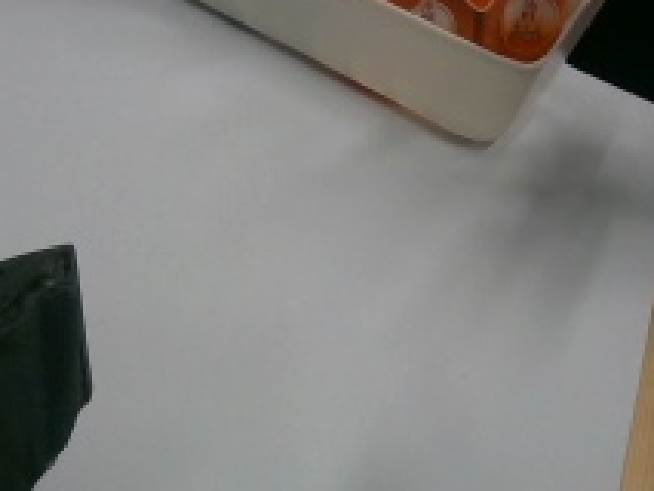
the tray near (391, 35) range from camera: 332 mm
measured depth of the spot at pixel (419, 385): 215 mm
closer: the spot at pixel (241, 99) or the spot at pixel (191, 302): the spot at pixel (191, 302)
nearer the camera, the spot at pixel (1, 185) or the spot at pixel (133, 78): the spot at pixel (1, 185)
d_depth(the spot at pixel (630, 161), the spot at pixel (339, 231)): 142 mm
